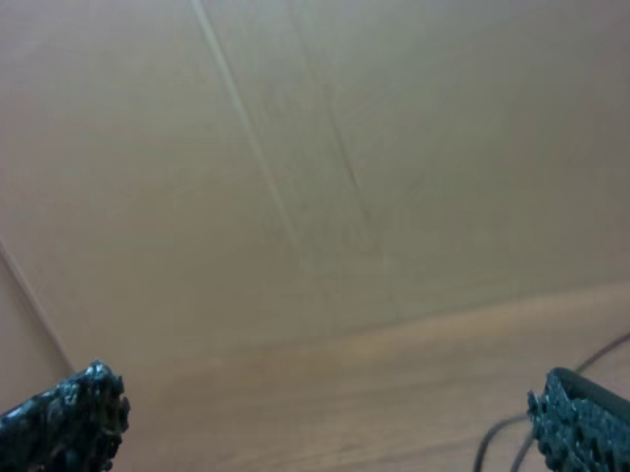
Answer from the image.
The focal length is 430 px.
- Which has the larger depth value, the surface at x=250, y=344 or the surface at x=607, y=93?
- The surface at x=250, y=344.
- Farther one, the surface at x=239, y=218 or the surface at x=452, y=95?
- The surface at x=239, y=218.
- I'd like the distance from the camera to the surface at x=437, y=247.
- 655 mm.
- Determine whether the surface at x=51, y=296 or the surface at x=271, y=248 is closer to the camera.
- The surface at x=271, y=248.
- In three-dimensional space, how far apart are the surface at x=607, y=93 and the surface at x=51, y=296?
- 1111 mm.
